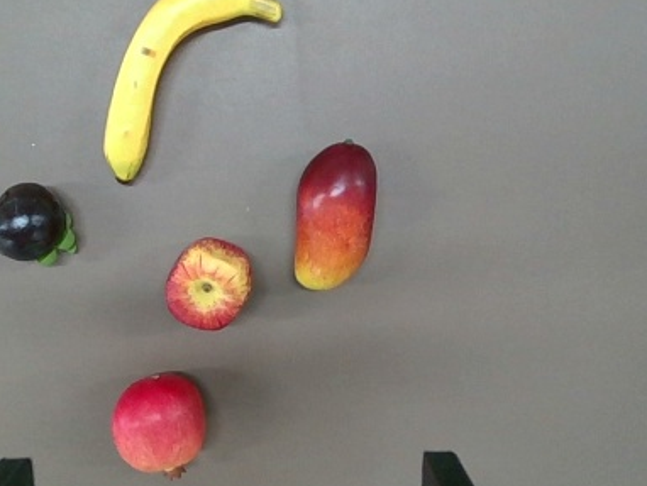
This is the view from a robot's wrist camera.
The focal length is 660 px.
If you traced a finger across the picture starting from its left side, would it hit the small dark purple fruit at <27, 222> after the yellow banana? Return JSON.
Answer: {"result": "no"}
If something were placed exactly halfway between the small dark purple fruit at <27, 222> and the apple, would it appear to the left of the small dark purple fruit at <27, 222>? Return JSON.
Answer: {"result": "no"}
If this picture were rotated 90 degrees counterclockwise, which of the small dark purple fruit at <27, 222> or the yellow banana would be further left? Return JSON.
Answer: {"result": "the yellow banana"}
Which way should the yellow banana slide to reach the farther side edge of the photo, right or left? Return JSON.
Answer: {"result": "right"}
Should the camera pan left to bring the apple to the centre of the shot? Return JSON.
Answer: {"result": "yes"}
